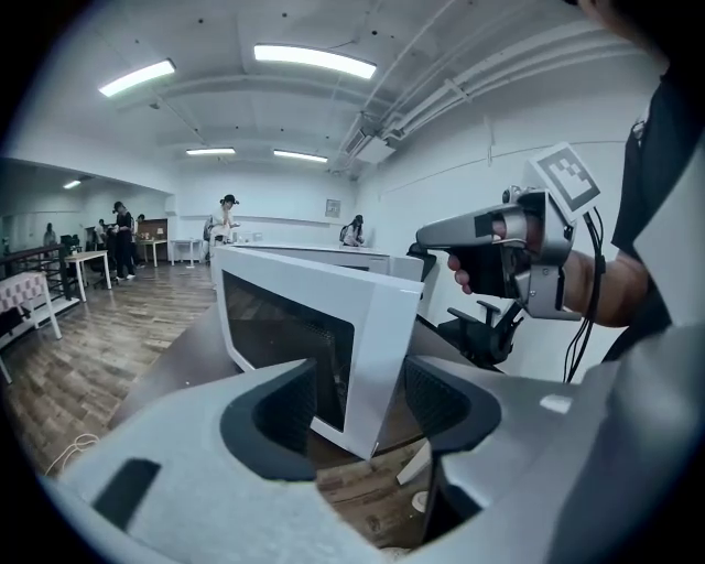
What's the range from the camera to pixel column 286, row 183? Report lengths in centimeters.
approximately 431.6 cm
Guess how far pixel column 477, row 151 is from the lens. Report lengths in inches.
approximately 54.8 in
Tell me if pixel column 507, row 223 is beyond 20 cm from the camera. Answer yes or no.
no
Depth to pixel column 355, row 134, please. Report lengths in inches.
approximately 99.2 in
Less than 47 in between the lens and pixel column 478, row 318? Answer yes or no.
no
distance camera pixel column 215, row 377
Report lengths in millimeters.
approximately 266 mm
